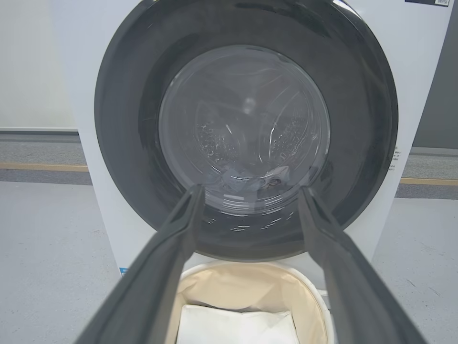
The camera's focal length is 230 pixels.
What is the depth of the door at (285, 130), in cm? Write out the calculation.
True span ≈ 50.2 cm
Opposite edges: (96, 130), (397, 130)
Span in the image = 397 - 96 = 301 px
Depth = focal length × true span / span in the image = 230 × 50.2 / 301 = 38.4 cm
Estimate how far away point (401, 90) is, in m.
0.378
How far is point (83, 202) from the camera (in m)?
1.114
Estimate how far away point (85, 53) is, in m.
0.355
